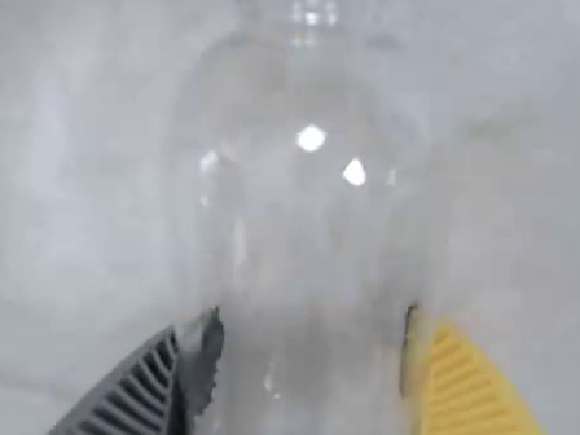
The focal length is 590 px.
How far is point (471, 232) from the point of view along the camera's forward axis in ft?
0.387

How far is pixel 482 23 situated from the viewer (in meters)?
0.099

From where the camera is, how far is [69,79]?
0.101 meters

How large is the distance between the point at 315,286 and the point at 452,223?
3.3cm

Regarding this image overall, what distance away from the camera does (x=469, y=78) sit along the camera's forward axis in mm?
103

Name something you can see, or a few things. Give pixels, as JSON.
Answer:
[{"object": "clear bottle", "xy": [310, 172]}]

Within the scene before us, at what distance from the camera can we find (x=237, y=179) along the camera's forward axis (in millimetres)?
127

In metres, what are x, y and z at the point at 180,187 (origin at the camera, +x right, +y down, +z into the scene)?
(-0.023, -0.006, 0.125)

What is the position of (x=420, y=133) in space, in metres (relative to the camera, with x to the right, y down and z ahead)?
(0.026, -0.016, 0.117)

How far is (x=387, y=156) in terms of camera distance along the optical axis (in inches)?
4.99

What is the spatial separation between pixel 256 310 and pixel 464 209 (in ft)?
0.166

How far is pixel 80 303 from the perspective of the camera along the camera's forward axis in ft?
0.404

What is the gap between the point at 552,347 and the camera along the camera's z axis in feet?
0.434

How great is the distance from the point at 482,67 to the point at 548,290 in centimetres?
5.1

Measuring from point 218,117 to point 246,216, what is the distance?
0.023 m
